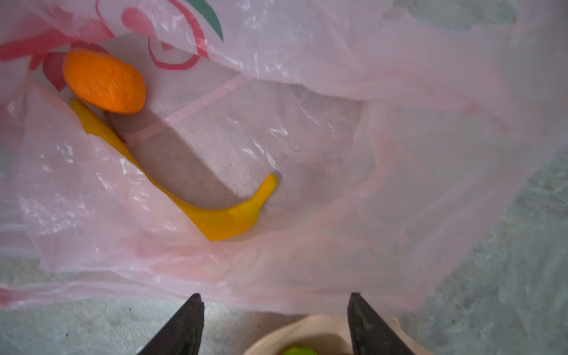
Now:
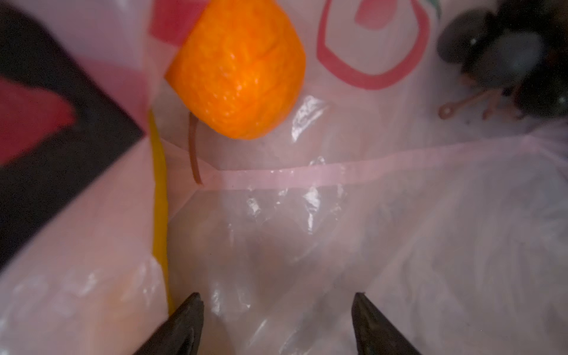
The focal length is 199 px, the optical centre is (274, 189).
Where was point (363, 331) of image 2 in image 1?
on the gripper
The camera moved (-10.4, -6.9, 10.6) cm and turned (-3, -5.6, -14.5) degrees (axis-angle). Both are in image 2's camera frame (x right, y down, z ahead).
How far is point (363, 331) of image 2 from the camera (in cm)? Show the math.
Match in image 1: it moves with the camera, so can't triangulate
Depth by eye ≈ 7.6 cm
